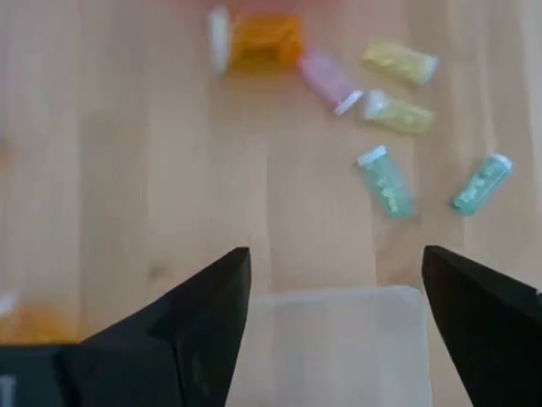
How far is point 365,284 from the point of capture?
1.015 ft

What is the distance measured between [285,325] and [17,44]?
291mm

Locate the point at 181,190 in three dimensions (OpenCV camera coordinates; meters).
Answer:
(-0.069, -0.010, 0.290)

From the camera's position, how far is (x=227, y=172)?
0.297 metres

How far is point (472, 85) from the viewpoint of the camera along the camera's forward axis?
34.8 centimetres

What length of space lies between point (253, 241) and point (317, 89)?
14.2cm

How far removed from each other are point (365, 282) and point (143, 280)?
18.0cm

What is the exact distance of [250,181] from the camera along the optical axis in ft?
0.984

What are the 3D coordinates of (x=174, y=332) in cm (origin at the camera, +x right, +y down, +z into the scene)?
(-1.7, 2.3, 6.6)

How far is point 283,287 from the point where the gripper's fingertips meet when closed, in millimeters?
196

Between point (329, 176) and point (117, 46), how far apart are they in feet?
0.647

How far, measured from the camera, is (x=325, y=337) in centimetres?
29.9

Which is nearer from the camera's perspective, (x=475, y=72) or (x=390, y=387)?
(x=390, y=387)

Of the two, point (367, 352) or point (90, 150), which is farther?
point (367, 352)

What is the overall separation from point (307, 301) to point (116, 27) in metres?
0.265

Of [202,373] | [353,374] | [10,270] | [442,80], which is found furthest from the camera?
[442,80]

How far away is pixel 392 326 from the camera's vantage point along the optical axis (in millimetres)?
310

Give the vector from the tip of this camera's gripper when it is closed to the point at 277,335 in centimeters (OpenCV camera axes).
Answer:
(-1.4, 8.8, 18.5)

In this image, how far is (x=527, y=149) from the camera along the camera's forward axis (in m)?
0.354

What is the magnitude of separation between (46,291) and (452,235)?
33.6 cm

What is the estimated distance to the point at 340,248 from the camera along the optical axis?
309 mm

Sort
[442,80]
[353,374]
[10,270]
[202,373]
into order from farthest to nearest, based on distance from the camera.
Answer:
[442,80] → [353,374] → [10,270] → [202,373]

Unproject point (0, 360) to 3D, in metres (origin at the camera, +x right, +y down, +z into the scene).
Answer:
(-0.025, 0.014, 0.035)

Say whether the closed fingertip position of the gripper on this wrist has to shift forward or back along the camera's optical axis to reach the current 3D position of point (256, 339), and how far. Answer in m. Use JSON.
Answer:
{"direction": "forward", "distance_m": 0.181}

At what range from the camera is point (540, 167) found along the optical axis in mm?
355

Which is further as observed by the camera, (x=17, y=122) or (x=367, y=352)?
(x=367, y=352)

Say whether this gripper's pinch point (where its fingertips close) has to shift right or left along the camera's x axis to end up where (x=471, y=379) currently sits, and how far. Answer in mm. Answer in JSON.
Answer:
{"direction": "right", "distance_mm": 26}
